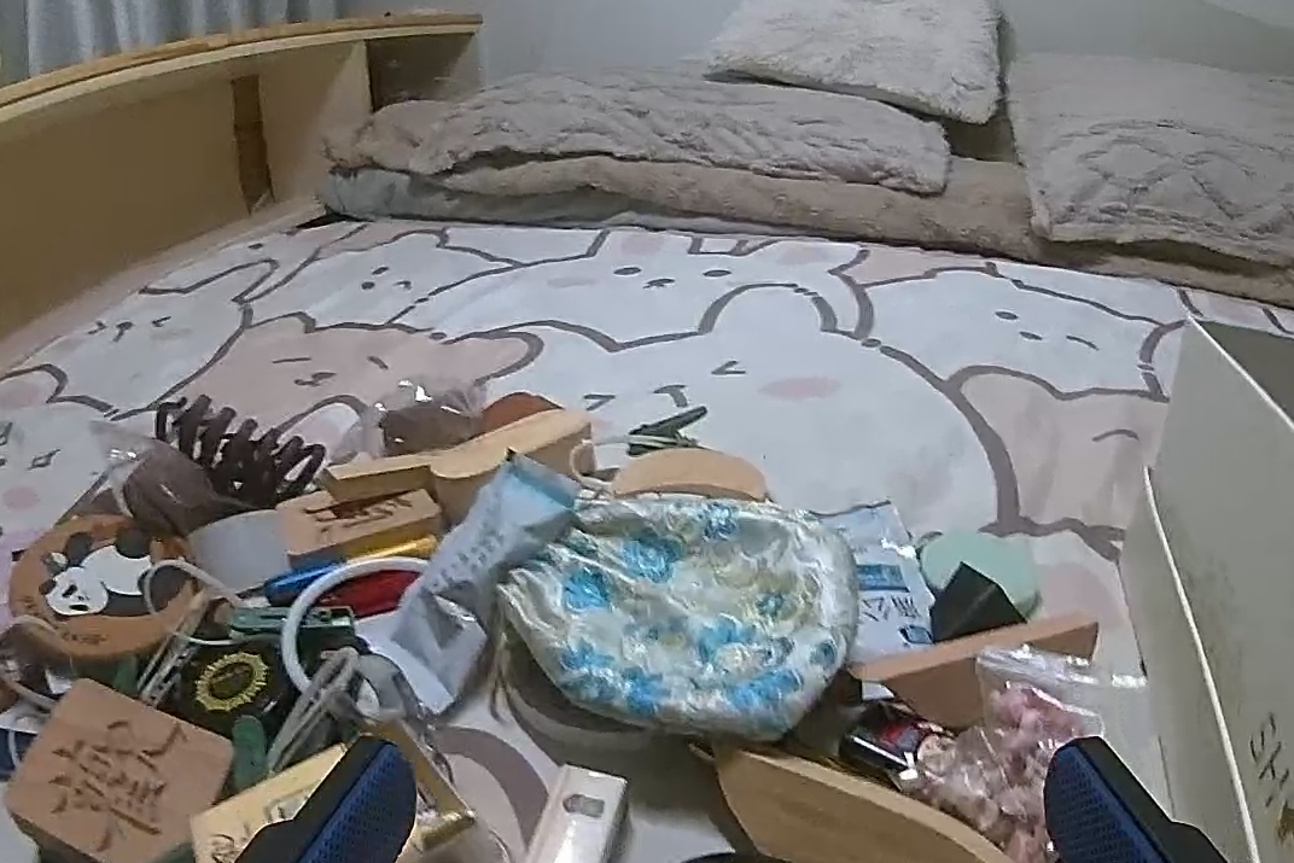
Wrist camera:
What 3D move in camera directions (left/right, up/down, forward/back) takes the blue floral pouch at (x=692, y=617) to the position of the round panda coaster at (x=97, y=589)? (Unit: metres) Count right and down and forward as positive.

(-0.252, -0.001, 0.008)

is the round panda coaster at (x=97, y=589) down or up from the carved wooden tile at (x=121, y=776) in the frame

up

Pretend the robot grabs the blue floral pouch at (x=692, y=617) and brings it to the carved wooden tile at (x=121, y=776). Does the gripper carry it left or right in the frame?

left

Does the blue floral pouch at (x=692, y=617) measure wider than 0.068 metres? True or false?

true

